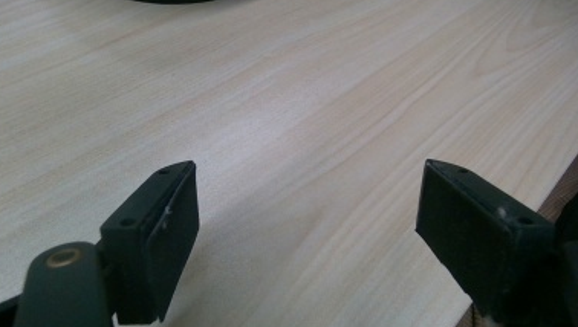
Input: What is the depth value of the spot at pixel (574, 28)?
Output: Around 10 inches.
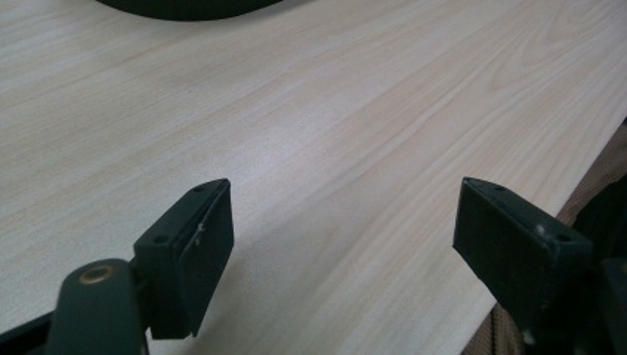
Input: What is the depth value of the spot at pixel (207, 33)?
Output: Around 6 inches.
